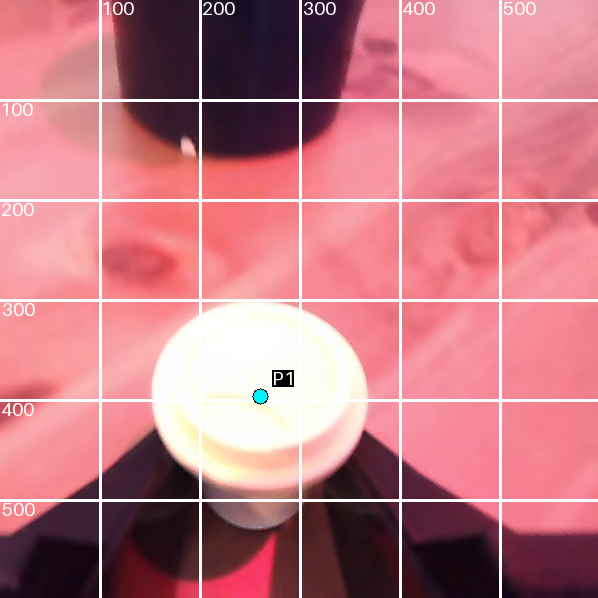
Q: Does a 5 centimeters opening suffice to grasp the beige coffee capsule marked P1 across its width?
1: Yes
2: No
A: 1
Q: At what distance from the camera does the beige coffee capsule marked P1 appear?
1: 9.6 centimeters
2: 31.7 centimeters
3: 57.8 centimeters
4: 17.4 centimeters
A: 1
